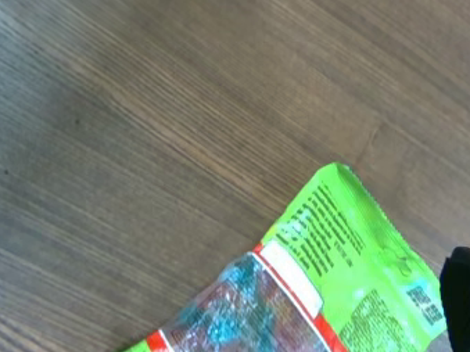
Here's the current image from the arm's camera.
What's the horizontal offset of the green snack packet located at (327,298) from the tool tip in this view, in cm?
right by 6.3 centimeters

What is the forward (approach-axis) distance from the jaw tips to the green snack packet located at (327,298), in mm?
115 millimeters

